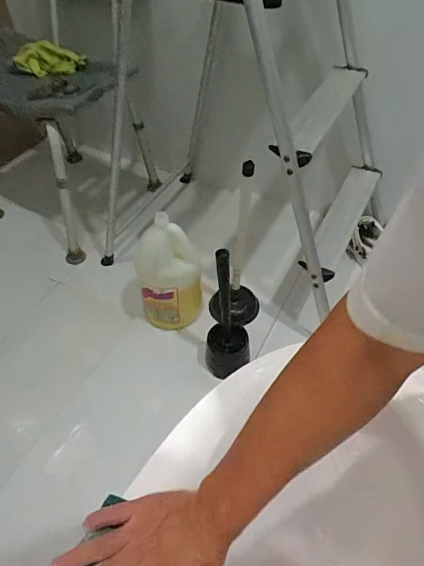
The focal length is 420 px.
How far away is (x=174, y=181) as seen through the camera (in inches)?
57.03

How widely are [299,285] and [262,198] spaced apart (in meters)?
0.30

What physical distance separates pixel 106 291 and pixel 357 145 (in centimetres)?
79.3

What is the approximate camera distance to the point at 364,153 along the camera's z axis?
1095mm

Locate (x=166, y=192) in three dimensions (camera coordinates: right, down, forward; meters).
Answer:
(-0.154, -0.302, 1.417)

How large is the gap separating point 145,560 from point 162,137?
3.810ft

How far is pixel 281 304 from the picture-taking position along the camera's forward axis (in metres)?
1.08

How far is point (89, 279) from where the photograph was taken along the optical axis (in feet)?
4.03

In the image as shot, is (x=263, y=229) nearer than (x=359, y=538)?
No

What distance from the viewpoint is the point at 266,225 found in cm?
128.2

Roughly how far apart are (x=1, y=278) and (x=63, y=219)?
0.25m

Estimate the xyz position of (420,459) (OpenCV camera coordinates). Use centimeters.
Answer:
(27.5, 23.2, 55.6)

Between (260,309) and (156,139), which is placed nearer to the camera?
(260,309)

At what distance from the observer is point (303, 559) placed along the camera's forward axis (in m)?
0.55

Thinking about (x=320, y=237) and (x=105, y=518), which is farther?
(x=320, y=237)

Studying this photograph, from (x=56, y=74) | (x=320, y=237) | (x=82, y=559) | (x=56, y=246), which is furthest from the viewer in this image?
(x=56, y=246)

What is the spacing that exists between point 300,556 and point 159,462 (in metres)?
0.28

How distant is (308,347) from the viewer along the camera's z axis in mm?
338

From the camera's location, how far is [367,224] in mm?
1190

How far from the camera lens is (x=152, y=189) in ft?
4.50

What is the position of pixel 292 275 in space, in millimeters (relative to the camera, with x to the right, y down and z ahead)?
(218, -21, 1140)

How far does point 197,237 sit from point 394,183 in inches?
22.55

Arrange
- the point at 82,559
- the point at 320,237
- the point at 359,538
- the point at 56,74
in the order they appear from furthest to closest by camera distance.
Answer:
the point at 56,74, the point at 320,237, the point at 359,538, the point at 82,559
